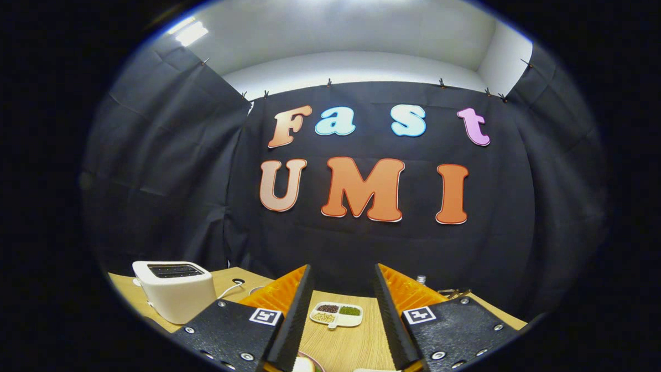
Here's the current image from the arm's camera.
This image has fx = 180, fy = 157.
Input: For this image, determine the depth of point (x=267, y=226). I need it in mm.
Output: 911 mm
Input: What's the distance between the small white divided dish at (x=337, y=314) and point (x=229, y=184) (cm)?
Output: 106.4 cm
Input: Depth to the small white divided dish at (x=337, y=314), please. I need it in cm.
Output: 40.5 cm
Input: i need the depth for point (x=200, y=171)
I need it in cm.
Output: 88.4 cm
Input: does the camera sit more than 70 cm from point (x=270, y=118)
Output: Yes
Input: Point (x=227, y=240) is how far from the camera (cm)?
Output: 93.9 cm
